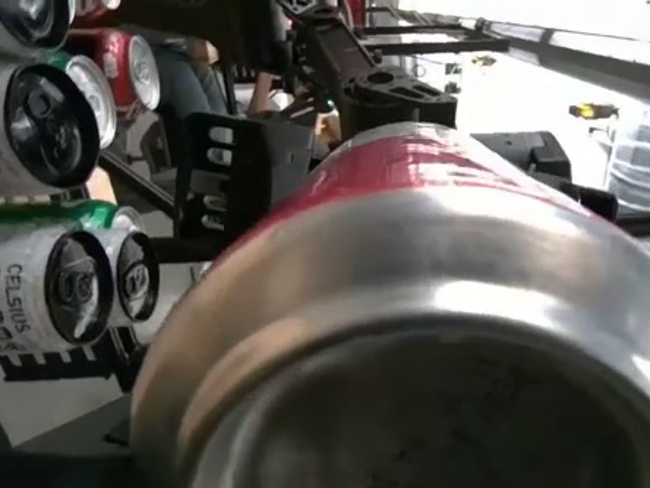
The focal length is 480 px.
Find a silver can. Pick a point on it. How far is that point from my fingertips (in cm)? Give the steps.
Where the fingertips would meet: at (423, 351), depth ≈ 11.0 cm
Silver can: at (128, 244), depth ≈ 25.9 cm
Forward = object depth - fingertip depth = 25.9 - 11.0 = 14.9 cm
Right of the fingertips ≈ -14.8 cm
Down from the fingertips ≈ -3.2 cm
Straight-line distance = √(forward² + right² + down²) = √(14.9² + (-14.8)² + (-3.2)²) = 21.2 cm
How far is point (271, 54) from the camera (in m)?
0.498
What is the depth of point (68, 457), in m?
0.048
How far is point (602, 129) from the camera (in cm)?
335.3
